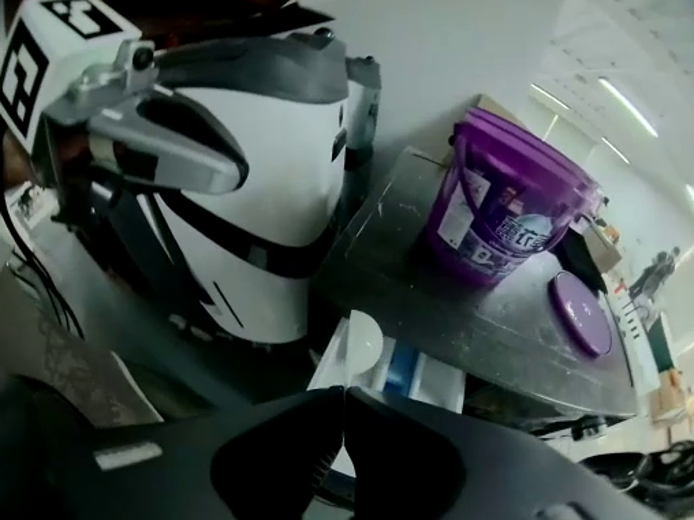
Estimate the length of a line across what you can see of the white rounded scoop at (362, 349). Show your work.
True size ≈ 2.4 cm
Edge pixels: (345, 348), (381, 351)
Size in pixels = √((381 − 345)² + (351 − 348)²) = 36 px
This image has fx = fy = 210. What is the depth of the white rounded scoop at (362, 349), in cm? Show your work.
Depth = focal length × true size ÷ size in pixels = 210 × 2.4 ÷ 36 = 14.0 cm
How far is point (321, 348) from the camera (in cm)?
28.5
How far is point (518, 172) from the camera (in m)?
0.127
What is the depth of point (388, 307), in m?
0.195
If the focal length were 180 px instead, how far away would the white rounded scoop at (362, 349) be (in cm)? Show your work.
Depth = focal length × true size ÷ size in pixels = 180 × 2.4 ÷ 36 = 12.0 cm
